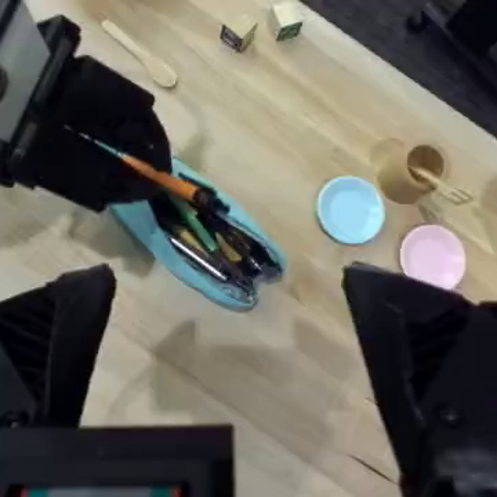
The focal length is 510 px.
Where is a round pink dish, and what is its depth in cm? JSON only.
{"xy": [432, 249], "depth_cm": 58.5}
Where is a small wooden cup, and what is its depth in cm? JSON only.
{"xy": [399, 156], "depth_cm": 55.6}
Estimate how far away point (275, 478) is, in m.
0.526
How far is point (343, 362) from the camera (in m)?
0.556
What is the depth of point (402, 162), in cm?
54.7
